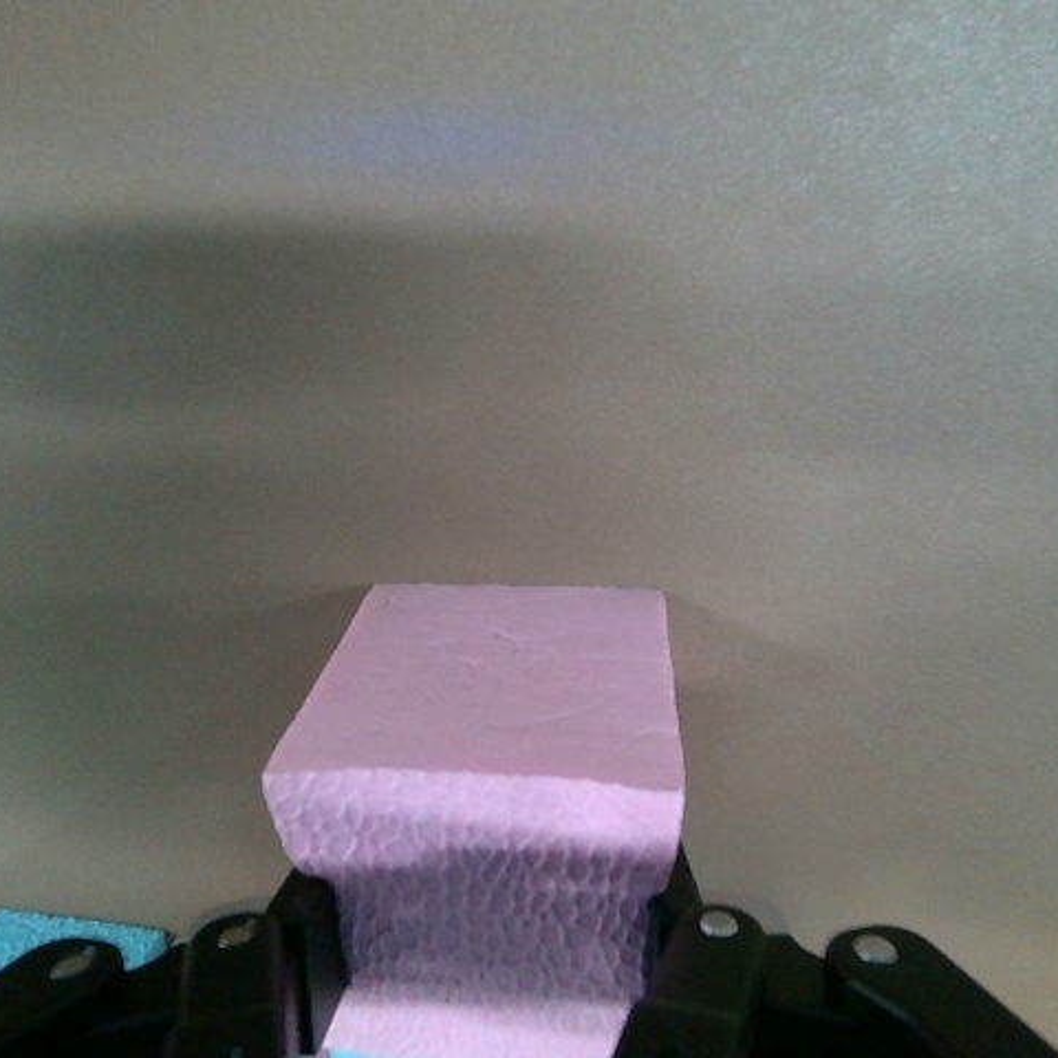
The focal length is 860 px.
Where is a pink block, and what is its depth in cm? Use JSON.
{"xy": [474, 770], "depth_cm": 11.5}
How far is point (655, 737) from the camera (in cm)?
12.2
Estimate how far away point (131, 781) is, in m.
0.202
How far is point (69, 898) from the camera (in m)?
0.219
